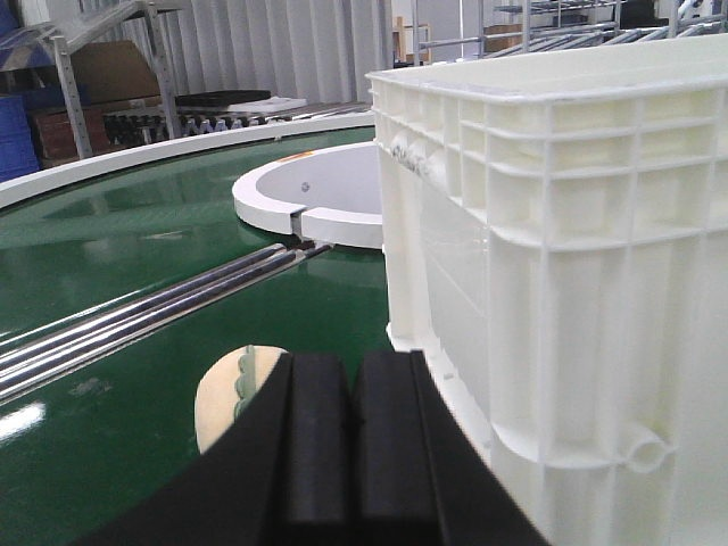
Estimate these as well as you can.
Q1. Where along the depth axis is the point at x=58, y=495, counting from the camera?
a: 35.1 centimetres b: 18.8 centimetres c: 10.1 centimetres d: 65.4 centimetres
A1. a: 35.1 centimetres

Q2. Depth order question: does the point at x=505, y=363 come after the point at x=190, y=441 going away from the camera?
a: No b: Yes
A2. a: No

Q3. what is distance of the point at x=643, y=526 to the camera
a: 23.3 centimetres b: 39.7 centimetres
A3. a: 23.3 centimetres

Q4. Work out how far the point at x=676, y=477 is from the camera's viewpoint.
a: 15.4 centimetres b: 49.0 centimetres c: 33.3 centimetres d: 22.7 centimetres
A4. d: 22.7 centimetres

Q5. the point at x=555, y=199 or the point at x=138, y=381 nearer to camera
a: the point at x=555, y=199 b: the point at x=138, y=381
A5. a: the point at x=555, y=199

